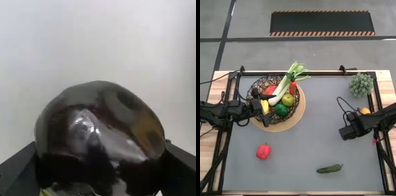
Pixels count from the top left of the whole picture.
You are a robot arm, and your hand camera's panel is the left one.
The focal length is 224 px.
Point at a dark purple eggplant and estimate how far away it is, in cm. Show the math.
Location: (101, 147)
Edge pixels: (35, 152), (165, 147)
Apparent span = √((165 - 35)² + (152 - 147)²) = 130 px
Actual span ≈ 5.2 cm
Distance from the camera = focal length · actual span / apparent span = 224 · 5.2 / 130 = 9.0 cm
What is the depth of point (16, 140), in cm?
15.1
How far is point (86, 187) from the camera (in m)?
0.085
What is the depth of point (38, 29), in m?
0.140
